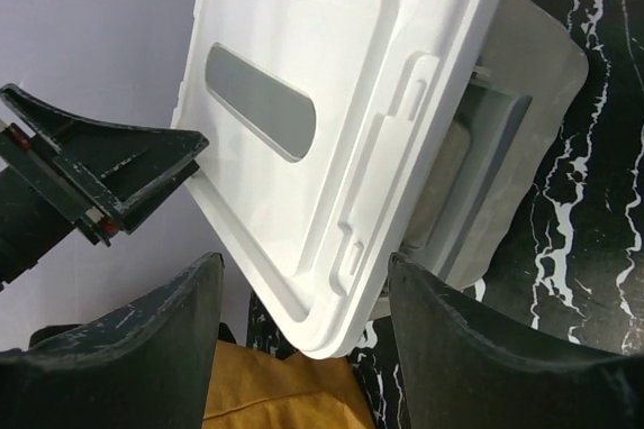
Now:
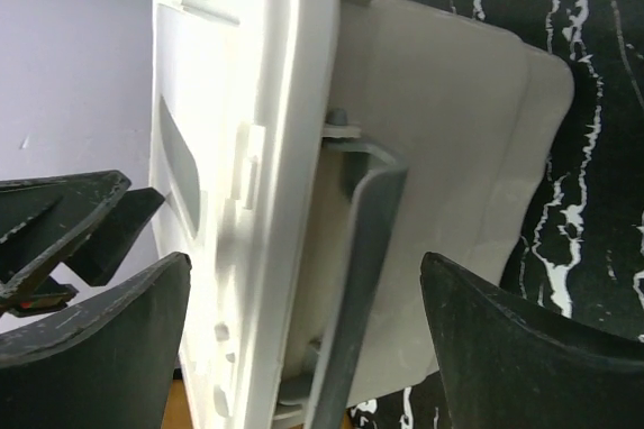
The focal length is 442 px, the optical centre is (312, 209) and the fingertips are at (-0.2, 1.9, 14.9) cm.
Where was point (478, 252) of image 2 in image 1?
[509, 190]
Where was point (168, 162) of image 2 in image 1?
[228, 107]
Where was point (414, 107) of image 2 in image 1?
[508, 64]
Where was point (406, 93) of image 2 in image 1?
[507, 53]
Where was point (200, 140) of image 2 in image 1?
[318, 76]
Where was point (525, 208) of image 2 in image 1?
[540, 161]
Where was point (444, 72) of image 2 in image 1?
[529, 41]
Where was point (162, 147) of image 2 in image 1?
[209, 95]
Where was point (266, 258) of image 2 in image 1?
[414, 160]
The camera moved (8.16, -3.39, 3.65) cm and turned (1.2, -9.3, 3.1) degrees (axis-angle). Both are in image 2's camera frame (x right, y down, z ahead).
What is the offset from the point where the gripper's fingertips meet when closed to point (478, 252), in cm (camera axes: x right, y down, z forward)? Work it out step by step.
Match in image 1: (509, 190)
Lens distortion: small
Corrected for the turn = (509, 190) rotated by (-1.2, 9.3, -3.1) degrees = (601, 184)
Disparity in x = 601 - 478 = 123 px
Pixels from centre = 601 - 312 = 289 px
Depth = (focal length × move right - pixels from centre × move ahead) / disparity = (442 × 8.16 - 289 × 3.65) / 123 = (3606.72 - 1054.85) / 123 = 2551.87 / 123 = 20.7 cm
Right of the camera = (x - centre x) × depth / focal length = (478 - 312) × 20.7 / 442 = 7.8 cm
Down from the camera = (y - centre y) × depth / focal length = (252 - 209) × 20.7 / 442 = 2.0 cm
Offset = (right, down, depth) - fingertips = (7.8, 2.0, 20.7) - (-0.2, 1.9, 14.9) = (8.0, 0.1, 5.8) cm
Between the fingers? no
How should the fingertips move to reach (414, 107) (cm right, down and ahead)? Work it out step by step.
Match in image 1: (508, 64)
Lens distortion: small
Corrected for the turn = (508, 64) rotated by (-1.2, 9.3, -3.1) degrees = (591, 48)
Disparity in x = 591 - 414 = 177 px
Pixels from centre = 591 - 312 = 279 px
Depth = (focal length × move right - pixels from centre × move ahead) / disparity = (442 × 8.16 - 279 × 3.65) / 177 = (3606.72 - 1018.35) / 177 = 2588.37 / 177 = 14.6 cm
Right of the camera = (x - centre x) × depth / focal length = (414 - 312) × 14.6 / 442 = 3.4 cm
Down from the camera = (y - centre y) × depth / focal length = (107 - 209) × 14.6 / 442 = -3.4 cm
Offset = (right, down, depth) - fingertips = (3.4, -3.4, 14.6) - (-0.2, 1.9, 14.9) = (3.6, -5.3, -0.3) cm
Between the fingers? no
